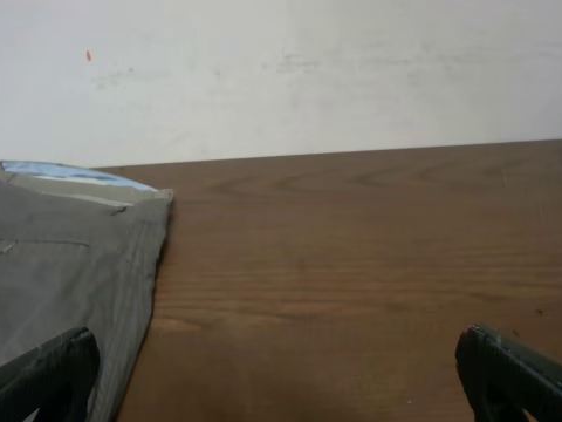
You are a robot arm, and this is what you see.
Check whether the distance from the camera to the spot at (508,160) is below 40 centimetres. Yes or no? no
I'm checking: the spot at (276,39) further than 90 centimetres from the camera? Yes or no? no
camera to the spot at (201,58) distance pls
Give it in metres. approximately 0.538 metres
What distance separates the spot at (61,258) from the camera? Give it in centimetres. approximately 33.6 centimetres
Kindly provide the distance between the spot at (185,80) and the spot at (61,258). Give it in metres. approximately 0.321 metres
